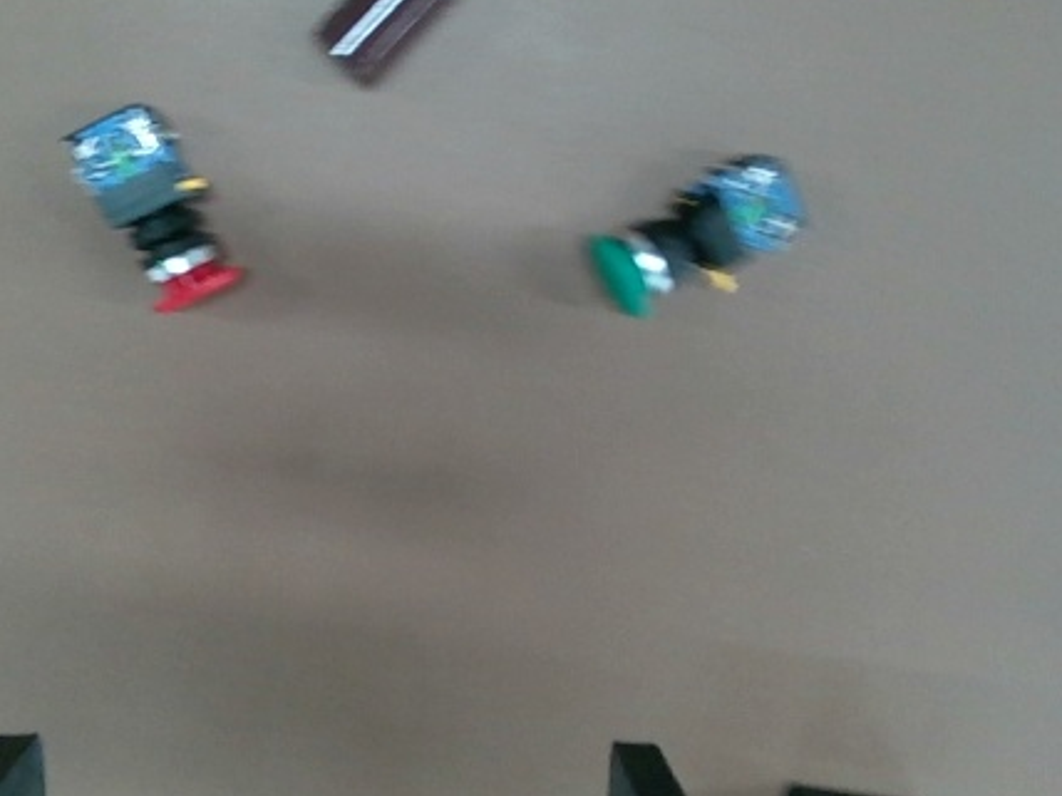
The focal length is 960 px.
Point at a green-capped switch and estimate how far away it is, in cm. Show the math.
Pixel: (691, 241)
Opposite edges: (607, 294), (795, 188)
Apparent size = √((795 - 607)² + (294 - 188)²) = 216 px
Actual size ≈ 8.3 cm
Depth = focal length · actual size / apparent size = 960 · 8.3 / 216 = 36.9 cm
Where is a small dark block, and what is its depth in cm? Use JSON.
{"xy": [388, 8], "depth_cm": 35.8}
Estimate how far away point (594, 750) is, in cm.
48.7
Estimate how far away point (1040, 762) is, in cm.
49.1
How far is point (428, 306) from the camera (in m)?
0.416
